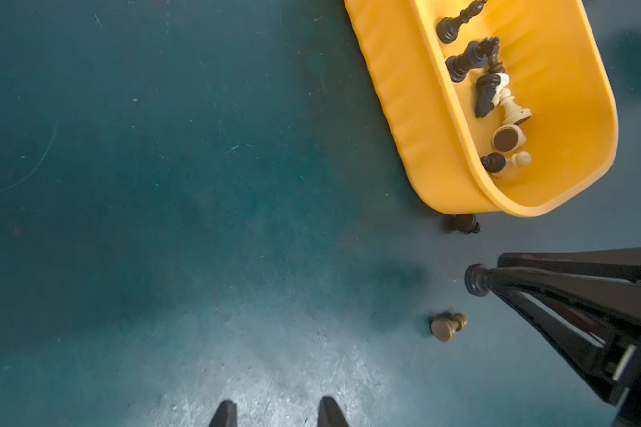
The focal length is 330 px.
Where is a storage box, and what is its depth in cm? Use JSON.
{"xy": [384, 54], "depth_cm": 22.1}
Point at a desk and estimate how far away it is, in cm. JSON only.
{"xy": [64, 207], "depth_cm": 16.6}
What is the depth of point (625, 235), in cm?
34.8
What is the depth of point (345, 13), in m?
0.24
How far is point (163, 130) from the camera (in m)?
0.19
